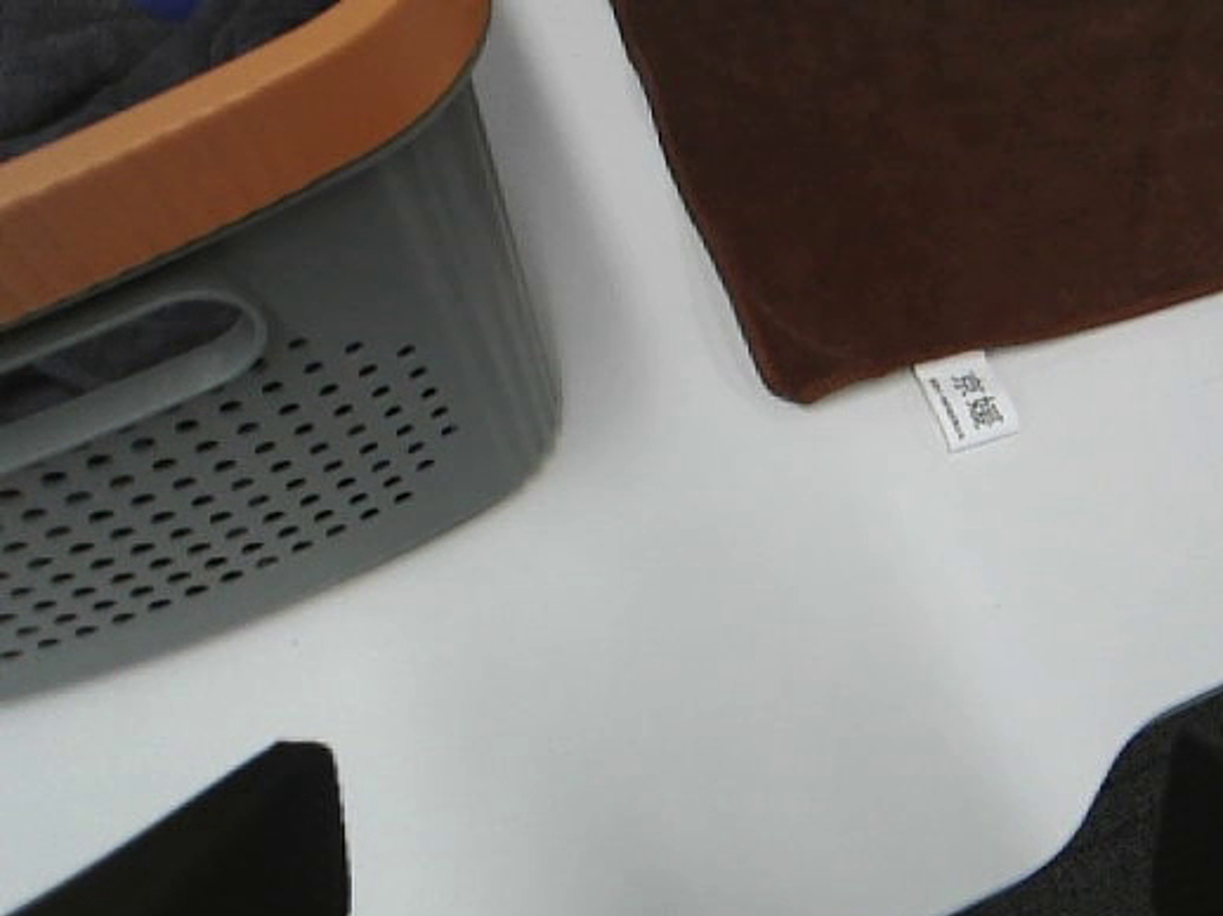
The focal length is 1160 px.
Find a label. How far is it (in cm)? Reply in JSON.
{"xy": [966, 400], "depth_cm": 39.6}
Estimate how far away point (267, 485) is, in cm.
30.8
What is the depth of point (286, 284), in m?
0.252
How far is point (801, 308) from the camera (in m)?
0.413
